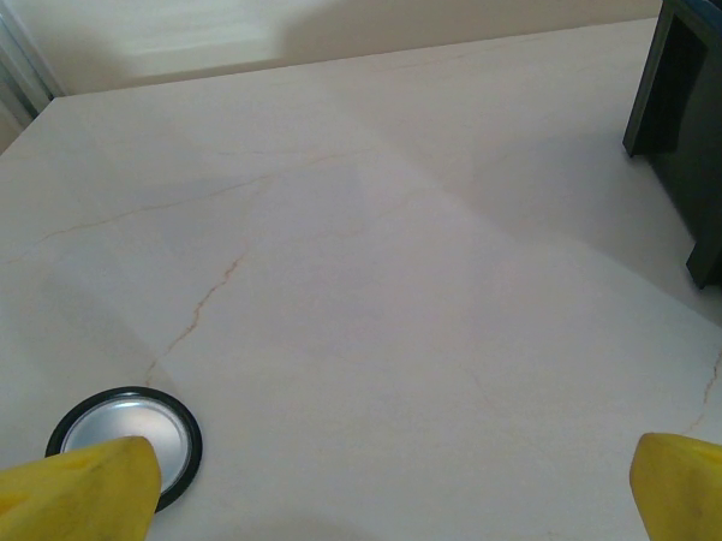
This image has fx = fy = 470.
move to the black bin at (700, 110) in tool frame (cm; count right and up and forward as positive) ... (12.2, 5.4, 12.8)
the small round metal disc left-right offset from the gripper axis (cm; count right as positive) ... -9.0
